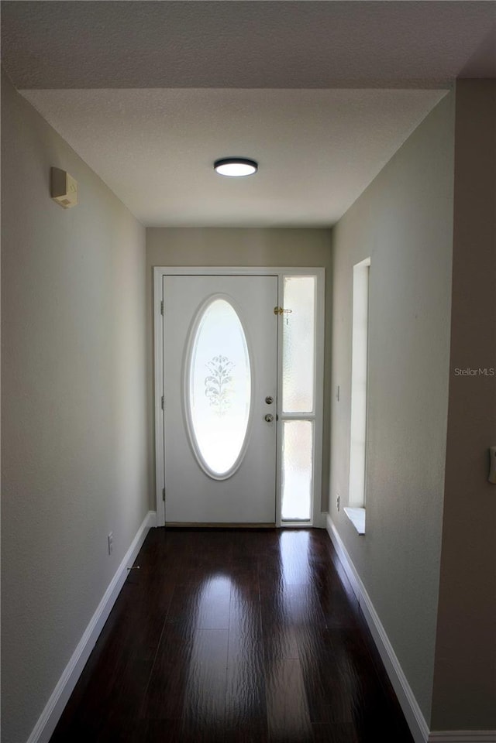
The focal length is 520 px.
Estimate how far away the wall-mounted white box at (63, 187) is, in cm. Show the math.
Edge pixels: (63, 170), (63, 207)
Real size ≈ 14.2 cm
Size in the image = 207 - 170 = 37 px
Distance from the camera = focal length * real size / size in the image = 520 * 14.2 / 37 = 199.6 cm
